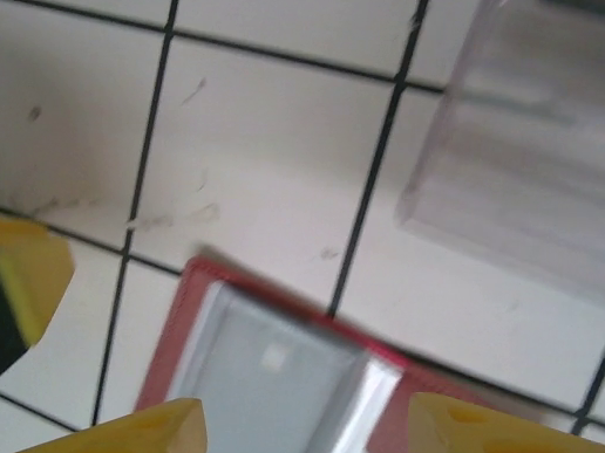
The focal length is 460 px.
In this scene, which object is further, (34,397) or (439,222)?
(34,397)

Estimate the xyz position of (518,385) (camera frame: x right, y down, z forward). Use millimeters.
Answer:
(82, 60, 173)

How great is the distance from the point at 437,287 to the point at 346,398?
60 mm

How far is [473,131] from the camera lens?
16.9 centimetres

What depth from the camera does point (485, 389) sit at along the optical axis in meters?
0.176

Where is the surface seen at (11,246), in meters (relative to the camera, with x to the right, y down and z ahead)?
(-0.093, 0.006, 0.146)

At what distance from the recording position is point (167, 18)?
198mm

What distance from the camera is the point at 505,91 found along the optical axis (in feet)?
0.543

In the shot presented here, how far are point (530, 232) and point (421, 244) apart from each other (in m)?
0.038

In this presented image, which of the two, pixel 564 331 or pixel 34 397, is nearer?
pixel 564 331

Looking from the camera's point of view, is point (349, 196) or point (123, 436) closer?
point (123, 436)

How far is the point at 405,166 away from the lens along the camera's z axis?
17.7 centimetres

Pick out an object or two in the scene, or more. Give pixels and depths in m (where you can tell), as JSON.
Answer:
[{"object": "clear plastic box", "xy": [542, 152]}, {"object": "grey pockets", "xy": [273, 410], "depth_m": 0.195}]

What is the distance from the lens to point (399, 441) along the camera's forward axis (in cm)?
18.1

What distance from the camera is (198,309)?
0.667ft

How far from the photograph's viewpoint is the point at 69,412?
23.1 centimetres

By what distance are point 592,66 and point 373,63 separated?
7.3 centimetres

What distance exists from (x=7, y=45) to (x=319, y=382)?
21.4 cm
